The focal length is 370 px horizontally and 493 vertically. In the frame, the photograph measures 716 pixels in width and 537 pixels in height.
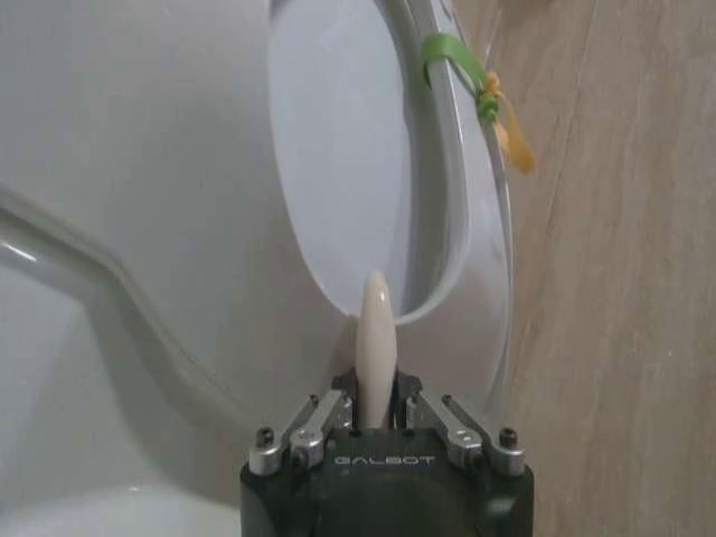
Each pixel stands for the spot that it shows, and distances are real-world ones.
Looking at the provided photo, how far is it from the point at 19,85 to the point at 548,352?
67.5cm

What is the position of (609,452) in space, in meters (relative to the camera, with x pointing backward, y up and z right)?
(-0.514, -0.188, 0.354)

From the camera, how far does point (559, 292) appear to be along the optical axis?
2.101ft

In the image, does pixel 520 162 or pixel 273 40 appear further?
pixel 520 162

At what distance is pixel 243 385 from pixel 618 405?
1.817 ft

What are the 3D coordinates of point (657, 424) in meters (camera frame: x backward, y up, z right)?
(-0.490, -0.151, 0.404)

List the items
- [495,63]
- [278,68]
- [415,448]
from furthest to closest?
1. [495,63]
2. [278,68]
3. [415,448]

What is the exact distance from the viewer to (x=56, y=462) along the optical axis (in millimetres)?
167

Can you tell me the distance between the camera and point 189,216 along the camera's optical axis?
0.564 ft

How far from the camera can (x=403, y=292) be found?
14.07 inches

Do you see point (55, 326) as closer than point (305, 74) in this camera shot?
Yes

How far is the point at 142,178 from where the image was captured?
159 millimetres

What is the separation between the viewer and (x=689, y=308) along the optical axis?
511 mm

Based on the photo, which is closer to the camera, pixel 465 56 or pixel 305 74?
pixel 305 74

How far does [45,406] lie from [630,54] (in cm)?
95.3

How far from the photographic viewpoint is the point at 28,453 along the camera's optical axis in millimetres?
159

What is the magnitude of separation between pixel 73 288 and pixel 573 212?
0.743 m

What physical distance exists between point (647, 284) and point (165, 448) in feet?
2.165

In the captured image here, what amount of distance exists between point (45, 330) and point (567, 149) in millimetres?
829

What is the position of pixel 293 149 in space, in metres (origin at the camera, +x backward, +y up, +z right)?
(-0.289, 0.076, -0.054)

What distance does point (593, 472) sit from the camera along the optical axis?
517mm

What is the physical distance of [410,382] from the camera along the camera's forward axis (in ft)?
0.607

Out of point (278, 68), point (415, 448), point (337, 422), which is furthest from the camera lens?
point (278, 68)
